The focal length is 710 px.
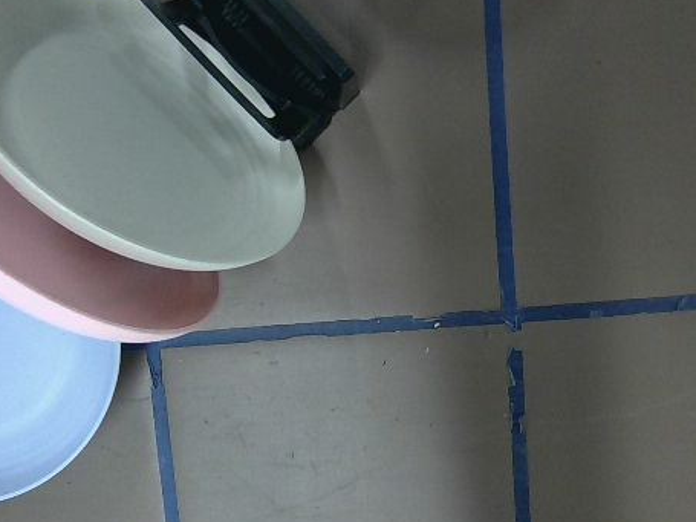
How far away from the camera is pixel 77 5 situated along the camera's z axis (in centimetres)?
40.0

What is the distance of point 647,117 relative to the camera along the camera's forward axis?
45.2 centimetres

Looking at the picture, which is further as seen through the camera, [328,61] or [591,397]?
[591,397]

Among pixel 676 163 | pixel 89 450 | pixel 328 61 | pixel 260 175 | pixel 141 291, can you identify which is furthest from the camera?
pixel 89 450

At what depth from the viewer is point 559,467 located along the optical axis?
472 mm

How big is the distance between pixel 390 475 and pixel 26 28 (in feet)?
1.142

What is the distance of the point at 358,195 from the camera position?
1.520ft

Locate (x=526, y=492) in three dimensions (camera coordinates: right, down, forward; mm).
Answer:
(120, 155, 474)

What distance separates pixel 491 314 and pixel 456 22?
0.185m

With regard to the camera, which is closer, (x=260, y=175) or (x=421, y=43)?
(x=260, y=175)

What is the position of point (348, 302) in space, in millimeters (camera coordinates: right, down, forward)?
(0, 27, 469)

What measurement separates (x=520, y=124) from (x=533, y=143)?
0.014 meters

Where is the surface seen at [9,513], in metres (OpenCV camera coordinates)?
(-0.245, 0.183, 0.494)

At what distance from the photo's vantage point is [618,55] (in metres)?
0.450

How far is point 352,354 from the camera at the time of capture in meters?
0.472

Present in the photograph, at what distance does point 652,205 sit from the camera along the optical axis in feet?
1.496

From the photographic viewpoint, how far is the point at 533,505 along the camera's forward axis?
474 mm

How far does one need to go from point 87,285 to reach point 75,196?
0.132ft

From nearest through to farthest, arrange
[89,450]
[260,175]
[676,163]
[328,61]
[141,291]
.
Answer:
[141,291] → [328,61] → [260,175] → [676,163] → [89,450]

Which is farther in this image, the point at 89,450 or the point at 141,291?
the point at 89,450

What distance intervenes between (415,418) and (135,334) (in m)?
0.223

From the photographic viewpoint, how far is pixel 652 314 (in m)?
0.461

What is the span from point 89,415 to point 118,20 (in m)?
0.242
